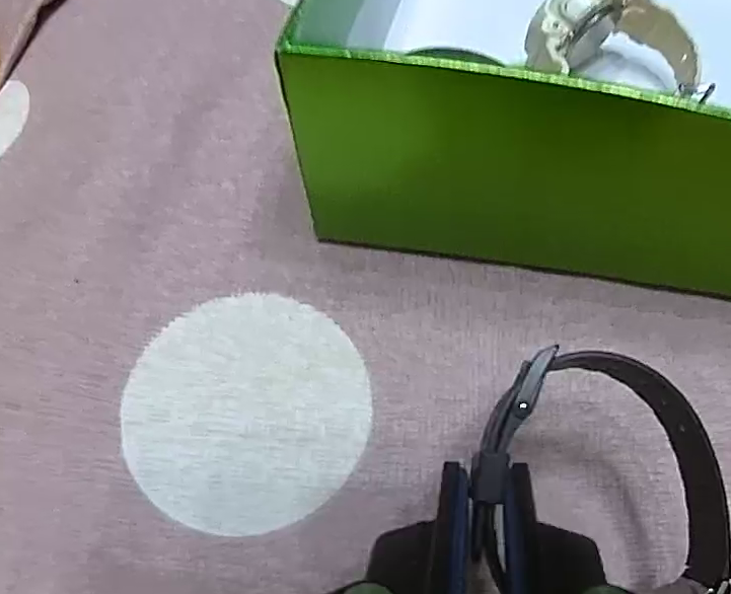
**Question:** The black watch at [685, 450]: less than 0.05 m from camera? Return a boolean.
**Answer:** False

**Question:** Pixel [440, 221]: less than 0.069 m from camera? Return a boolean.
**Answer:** False

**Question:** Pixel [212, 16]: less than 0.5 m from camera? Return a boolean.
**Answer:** True

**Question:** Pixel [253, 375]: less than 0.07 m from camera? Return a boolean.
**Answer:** False

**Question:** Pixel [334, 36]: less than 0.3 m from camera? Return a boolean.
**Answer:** True

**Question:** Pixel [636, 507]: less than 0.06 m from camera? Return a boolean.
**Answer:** False

